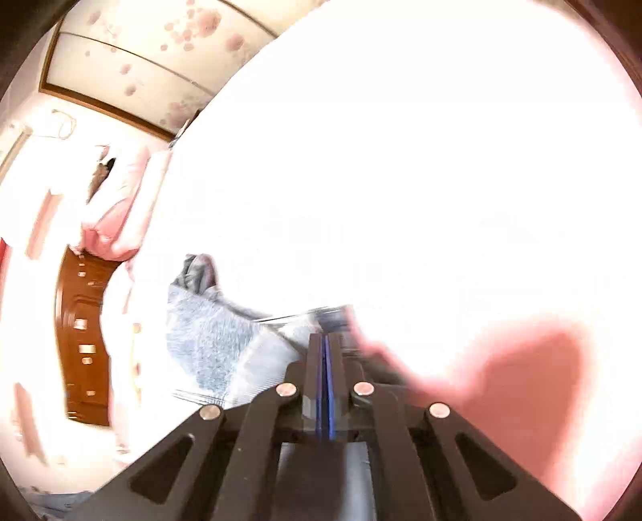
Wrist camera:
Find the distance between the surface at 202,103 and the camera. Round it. 148 centimeters
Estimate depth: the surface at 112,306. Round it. 83 centimeters
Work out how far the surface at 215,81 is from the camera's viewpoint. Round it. 131 centimeters
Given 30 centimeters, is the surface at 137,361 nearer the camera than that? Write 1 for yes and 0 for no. 0
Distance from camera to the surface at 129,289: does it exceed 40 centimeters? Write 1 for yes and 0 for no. 1
